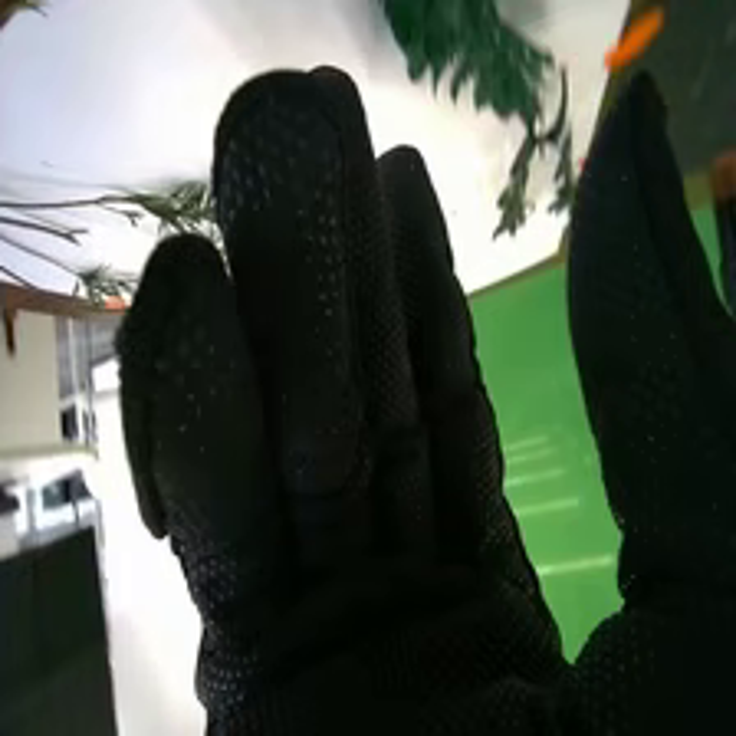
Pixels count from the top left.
Compared with the spot at pixel (241, 64), is the spot at pixel (527, 356) closer to the camera? True or false? false
From the camera, how far is the spot at pixel (8, 221)? Roughly 163 millimeters from the viewpoint.
What's the camera depth reading for the spot at pixel (487, 333)? I'd estimate 1296 millimeters.
Estimate the true distance between the spot at pixel (487, 333) and the spot at pixel (44, 149). About 1273 millimeters.
Which is the more faraway one, the spot at pixel (44, 149) or the spot at pixel (599, 96)? Looks like the spot at pixel (599, 96).
